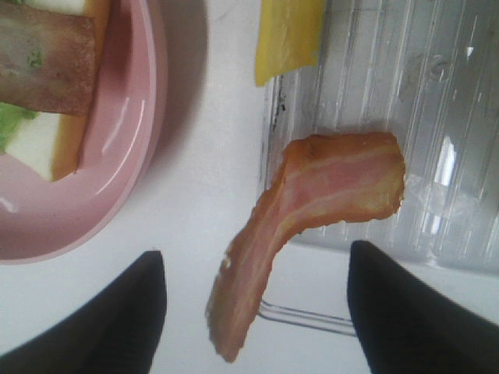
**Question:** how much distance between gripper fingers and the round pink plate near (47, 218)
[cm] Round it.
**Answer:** ~15 cm

